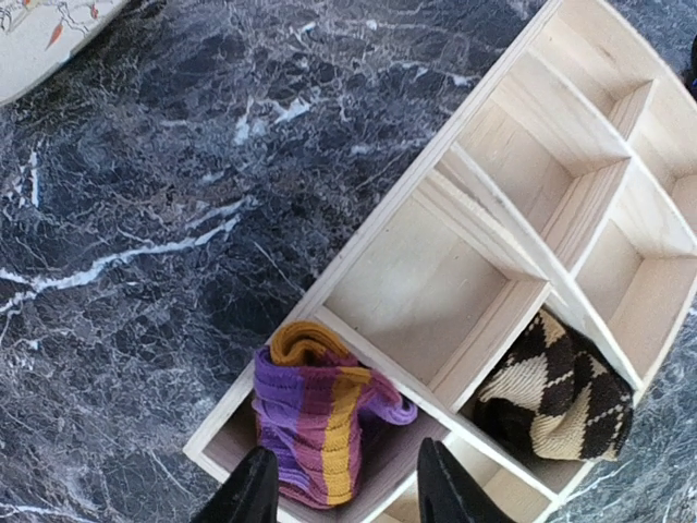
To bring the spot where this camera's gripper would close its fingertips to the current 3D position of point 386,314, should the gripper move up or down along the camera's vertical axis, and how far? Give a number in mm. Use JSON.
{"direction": "up", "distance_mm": 26}

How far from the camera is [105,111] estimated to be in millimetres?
186

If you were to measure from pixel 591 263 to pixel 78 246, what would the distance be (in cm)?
30.3

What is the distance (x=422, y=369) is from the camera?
0.600 feet

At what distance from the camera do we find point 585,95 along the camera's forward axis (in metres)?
0.183

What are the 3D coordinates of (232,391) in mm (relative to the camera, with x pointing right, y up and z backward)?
(-40, -48, -130)

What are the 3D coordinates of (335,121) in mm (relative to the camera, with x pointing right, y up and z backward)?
(-2, 74, -187)

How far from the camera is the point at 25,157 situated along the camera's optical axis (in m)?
0.185

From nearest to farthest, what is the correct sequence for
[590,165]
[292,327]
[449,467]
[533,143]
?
[449,467] < [292,327] < [590,165] < [533,143]

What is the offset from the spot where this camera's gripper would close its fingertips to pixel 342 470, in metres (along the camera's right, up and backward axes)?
(-0.001, -0.033, -0.046)

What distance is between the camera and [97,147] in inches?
7.30

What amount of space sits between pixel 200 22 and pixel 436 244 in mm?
193

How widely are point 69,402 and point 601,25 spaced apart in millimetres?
392

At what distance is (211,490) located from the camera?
7.26 inches

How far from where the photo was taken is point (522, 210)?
7.25 inches

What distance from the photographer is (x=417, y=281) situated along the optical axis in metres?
0.184

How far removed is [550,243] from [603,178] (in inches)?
1.76

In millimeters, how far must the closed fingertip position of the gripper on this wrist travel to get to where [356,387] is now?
31

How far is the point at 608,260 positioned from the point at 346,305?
0.159 metres

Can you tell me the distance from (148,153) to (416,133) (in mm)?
149

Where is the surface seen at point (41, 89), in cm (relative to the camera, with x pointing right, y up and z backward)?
(-20.9, 12.2, -18.5)

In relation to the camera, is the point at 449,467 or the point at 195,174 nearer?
the point at 449,467

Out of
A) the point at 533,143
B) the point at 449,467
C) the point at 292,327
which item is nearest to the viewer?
the point at 449,467

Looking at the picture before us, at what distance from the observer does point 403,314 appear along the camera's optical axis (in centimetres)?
18.4

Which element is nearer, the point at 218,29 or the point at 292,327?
the point at 292,327

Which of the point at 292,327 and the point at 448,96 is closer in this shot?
the point at 292,327

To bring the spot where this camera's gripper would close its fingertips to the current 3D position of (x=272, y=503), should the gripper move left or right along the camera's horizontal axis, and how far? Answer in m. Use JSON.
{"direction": "left", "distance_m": 0.019}
